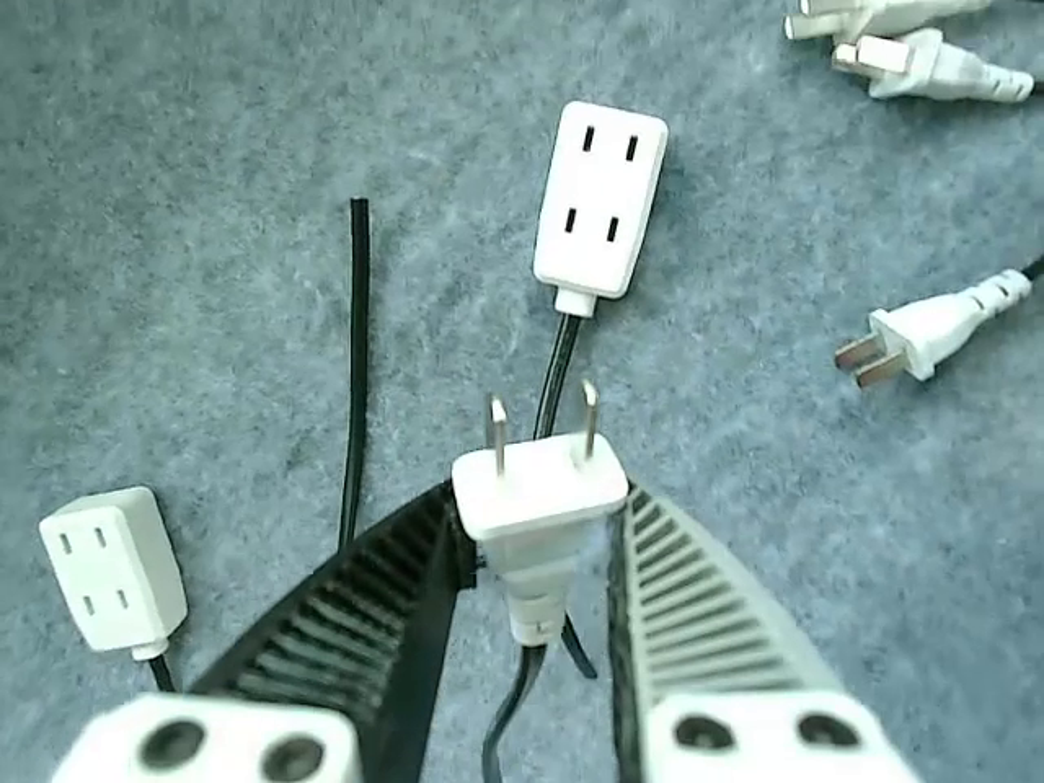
1. Pulled directly away from the camera, would the white outlet socket lead the way ahead of the white two-prong plug?
A. yes
B. no
A
2. Moving your eyes upward from the bottom of the picture, which do you hit first: the white two-prong plug or the white outlet socket?
A. the white two-prong plug
B. the white outlet socket
A
3. Counting pixel rows from the top of the image, which of the white two-prong plug or the white outlet socket has the higher row index?
A. the white two-prong plug
B. the white outlet socket
A
